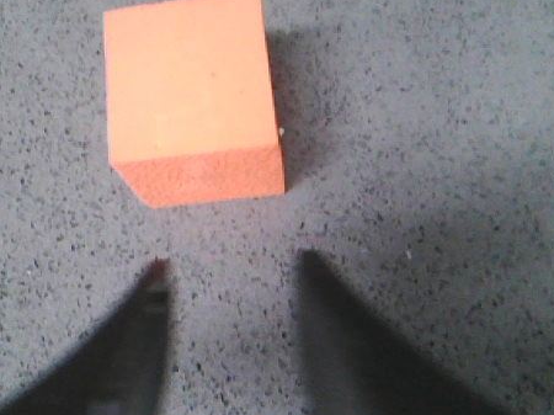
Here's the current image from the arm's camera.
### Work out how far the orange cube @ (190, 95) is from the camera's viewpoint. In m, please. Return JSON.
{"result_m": 0.212}

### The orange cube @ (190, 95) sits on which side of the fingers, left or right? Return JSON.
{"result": "left"}

